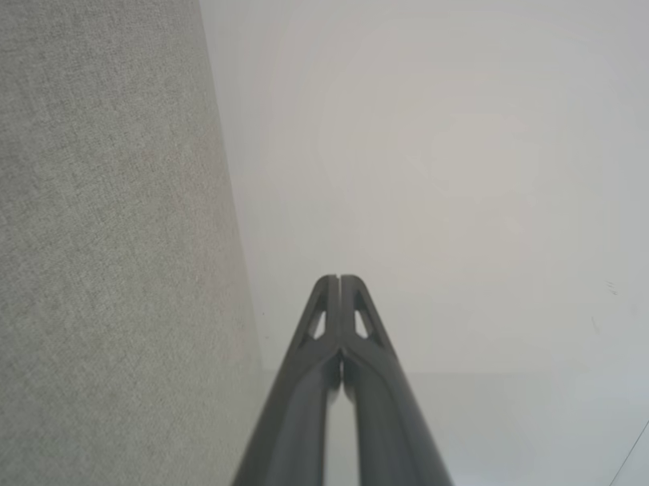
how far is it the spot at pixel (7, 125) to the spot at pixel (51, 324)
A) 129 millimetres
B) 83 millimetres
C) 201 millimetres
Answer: B) 83 millimetres
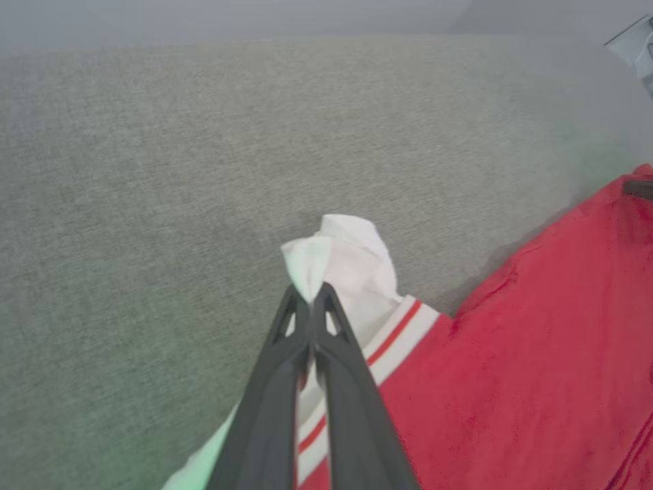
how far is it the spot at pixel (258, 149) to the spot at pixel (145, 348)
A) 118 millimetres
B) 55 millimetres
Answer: A) 118 millimetres
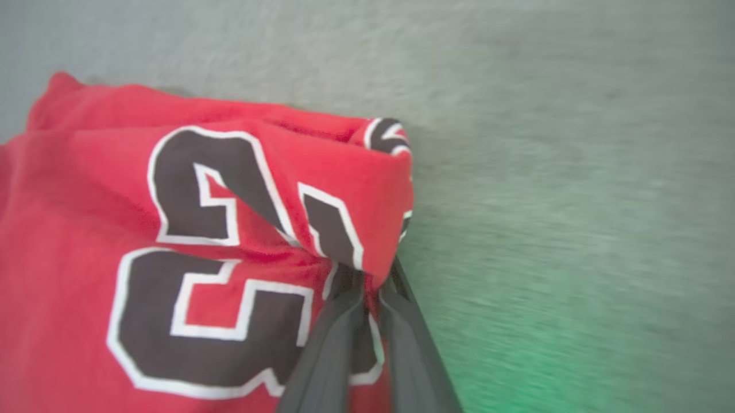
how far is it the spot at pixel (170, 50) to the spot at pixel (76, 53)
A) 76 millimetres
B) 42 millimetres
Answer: A) 76 millimetres
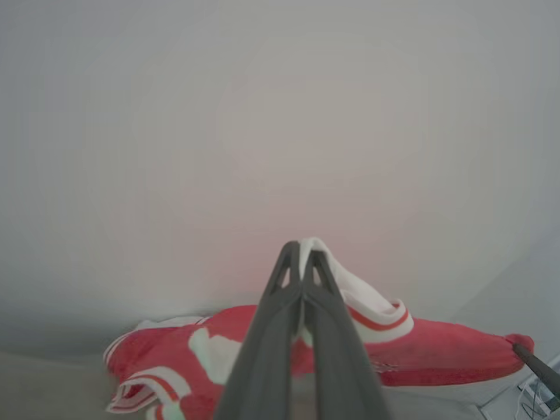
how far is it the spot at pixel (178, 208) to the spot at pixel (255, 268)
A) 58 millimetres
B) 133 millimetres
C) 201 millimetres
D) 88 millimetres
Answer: B) 133 millimetres
